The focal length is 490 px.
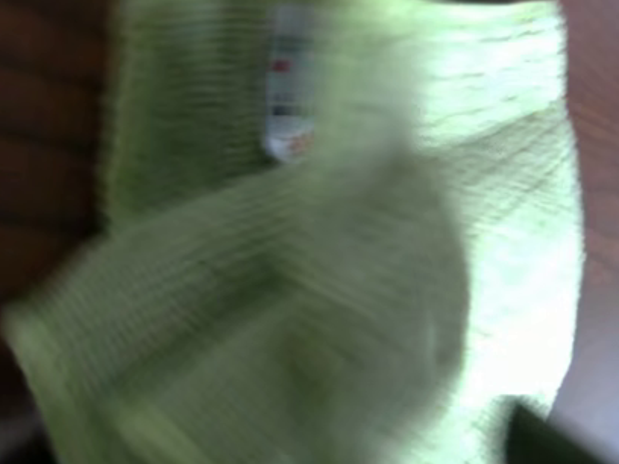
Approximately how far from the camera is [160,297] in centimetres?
7.0

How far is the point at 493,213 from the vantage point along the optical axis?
0.373ft

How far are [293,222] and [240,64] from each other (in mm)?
37

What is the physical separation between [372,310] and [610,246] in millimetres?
270

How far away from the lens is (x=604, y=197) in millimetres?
268

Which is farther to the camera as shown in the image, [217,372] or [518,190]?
[518,190]

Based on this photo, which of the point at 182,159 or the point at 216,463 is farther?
the point at 182,159

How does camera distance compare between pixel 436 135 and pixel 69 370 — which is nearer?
pixel 69 370

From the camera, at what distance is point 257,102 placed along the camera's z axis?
0.332 feet

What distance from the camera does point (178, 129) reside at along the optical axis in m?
0.09

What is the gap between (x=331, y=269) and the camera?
7.9 centimetres

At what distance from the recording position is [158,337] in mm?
68

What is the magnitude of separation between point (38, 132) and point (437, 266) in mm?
71

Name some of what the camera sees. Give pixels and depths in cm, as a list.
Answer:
- cloth [481, 197]: 11.1 cm

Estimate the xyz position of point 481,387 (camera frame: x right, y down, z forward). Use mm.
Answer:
(39, 35, 108)

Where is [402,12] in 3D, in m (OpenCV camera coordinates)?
(0.018, -0.041, 0.093)

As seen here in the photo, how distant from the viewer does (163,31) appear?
0.09m

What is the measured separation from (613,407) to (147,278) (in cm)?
39.5
